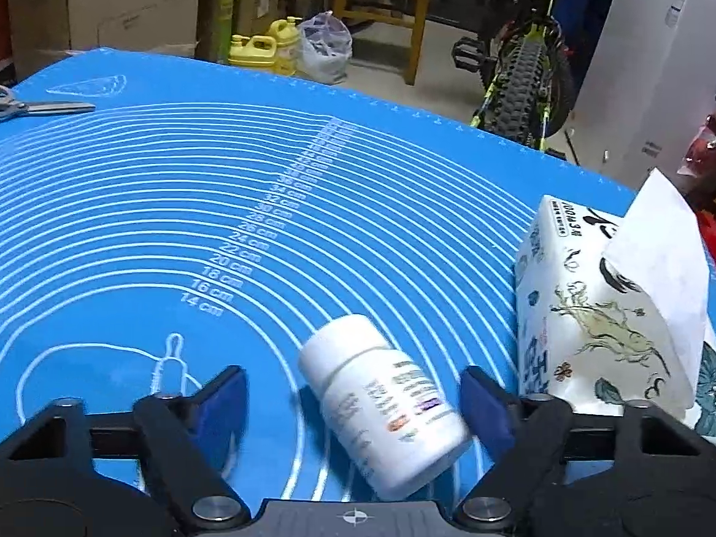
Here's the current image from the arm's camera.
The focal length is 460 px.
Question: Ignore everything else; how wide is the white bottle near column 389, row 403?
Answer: about 3.5 cm

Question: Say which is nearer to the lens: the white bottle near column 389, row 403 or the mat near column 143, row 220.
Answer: the white bottle

